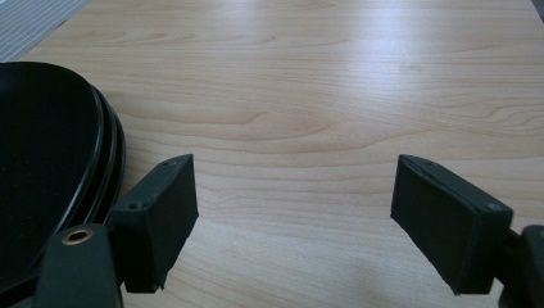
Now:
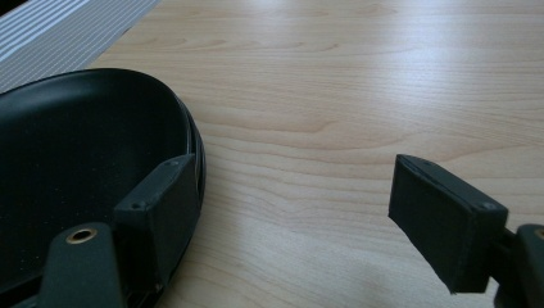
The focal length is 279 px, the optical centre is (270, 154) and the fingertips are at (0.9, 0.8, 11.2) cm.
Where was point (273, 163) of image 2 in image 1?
[202, 156]
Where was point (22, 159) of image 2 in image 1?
out of view
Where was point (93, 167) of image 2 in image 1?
[3, 166]
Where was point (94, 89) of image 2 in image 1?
[10, 84]
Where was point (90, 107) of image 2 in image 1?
[8, 104]
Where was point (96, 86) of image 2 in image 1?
[13, 81]
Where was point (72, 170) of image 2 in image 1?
out of view
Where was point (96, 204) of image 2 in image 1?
[4, 205]
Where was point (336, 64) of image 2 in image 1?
[274, 57]
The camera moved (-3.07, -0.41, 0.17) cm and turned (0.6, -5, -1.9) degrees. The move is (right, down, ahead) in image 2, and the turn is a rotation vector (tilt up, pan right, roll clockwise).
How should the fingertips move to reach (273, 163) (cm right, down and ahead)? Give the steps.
Same point in image 1: (202, 156)
Lens distortion: small
Without the rotation = (202, 156) rotated by (-0.6, 5, 1.9) degrees = (227, 157)
Disparity in x = 227 - 273 = -46 px
Pixels from centre = 227 - 270 = -43 px
Depth = (focal length * move right - pixels from centre * move ahead) / disparity = (279 * (-3.07) - (-43) * 0.17) / (-46) = (-856.53 - (-7.31)) / (-46) = -849.22 / (-46) = 18.5 cm
Right of the camera = (x - centre x) * depth / focal length = (273 - 270) * 18.5 / 279 = 0.2 cm
Down from the camera = (y - centre y) * depth / focal length = (163 - 154) * 18.5 / 279 = 0.6 cm
From the fingertips = (right, down, depth) - fingertips = (0.2, 0.6, 18.5) - (0.9, 0.8, 11.2) = (-0.7, -0.2, 7.3) cm
Between the fingers? no
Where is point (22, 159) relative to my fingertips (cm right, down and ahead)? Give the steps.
Same point in image 1: out of view, so can't triangulate
Depth by eye: about 19.8 cm
Right of the camera: about -17.8 cm
Down from the camera: about 0.4 cm
From the fingertips = (right, down, depth) - fingertips = (-17.8, 0.4, 19.8) - (0.9, 0.8, 11.2) = (-18.7, -0.4, 8.6) cm
Between the fingers? no
